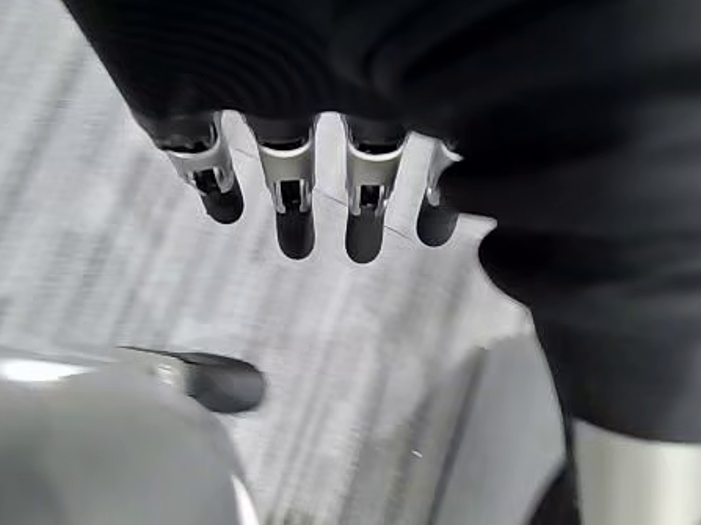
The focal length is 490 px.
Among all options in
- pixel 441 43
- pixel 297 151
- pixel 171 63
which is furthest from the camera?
pixel 297 151

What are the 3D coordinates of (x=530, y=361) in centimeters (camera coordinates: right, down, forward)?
(20.7, 11.4, 55.2)

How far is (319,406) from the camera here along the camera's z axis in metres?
0.583

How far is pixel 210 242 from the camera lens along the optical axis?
0.581 metres

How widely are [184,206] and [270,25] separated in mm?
541

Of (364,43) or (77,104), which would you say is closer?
(364,43)

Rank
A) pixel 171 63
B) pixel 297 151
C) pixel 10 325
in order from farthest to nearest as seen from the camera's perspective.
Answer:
pixel 10 325, pixel 297 151, pixel 171 63

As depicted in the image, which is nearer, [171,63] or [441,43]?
[441,43]

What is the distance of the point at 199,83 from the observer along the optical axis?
0.087 metres

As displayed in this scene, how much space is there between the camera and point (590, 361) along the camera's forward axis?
7.0cm

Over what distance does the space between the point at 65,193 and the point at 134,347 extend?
7.20 inches

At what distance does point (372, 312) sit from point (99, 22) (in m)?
0.559

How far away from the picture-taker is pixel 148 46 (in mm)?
80

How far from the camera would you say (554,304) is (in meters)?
0.068

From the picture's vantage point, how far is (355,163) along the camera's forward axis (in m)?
0.151

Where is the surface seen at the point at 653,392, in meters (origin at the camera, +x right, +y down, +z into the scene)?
(0.042, 0.018, 0.067)

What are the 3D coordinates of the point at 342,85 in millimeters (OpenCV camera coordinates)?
(-1, -28, 82)

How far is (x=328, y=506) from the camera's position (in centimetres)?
56.4

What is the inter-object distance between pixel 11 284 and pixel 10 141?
154 millimetres

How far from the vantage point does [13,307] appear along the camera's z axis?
1.674ft

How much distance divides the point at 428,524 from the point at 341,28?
644 millimetres

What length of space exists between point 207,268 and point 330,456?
0.271 meters
